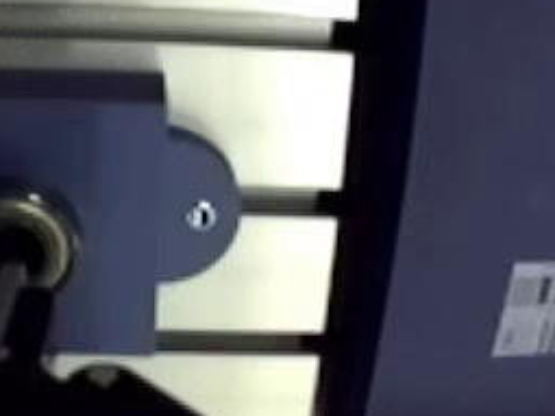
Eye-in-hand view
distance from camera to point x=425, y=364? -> About 10.5 inches.
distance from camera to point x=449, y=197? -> About 9.5 inches.
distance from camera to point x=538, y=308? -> About 10.4 inches.
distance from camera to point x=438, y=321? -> About 10.2 inches.
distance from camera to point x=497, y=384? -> About 10.9 inches.
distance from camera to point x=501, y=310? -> About 10.3 inches.
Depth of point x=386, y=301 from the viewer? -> About 8.8 inches.
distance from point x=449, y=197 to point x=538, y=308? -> About 2.2 inches.
